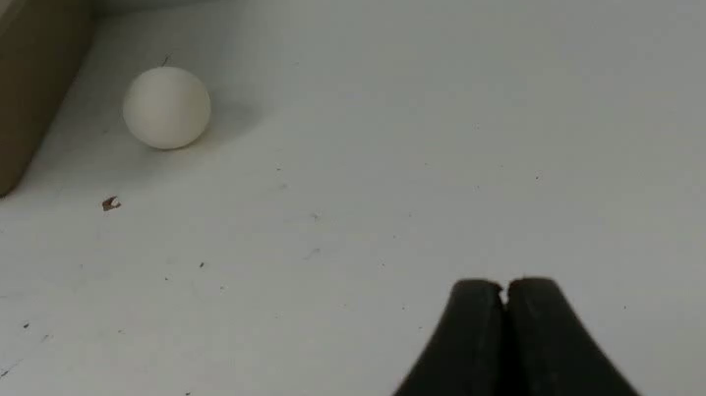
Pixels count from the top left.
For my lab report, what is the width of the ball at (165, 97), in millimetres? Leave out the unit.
38
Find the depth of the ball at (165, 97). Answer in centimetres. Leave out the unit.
39.6
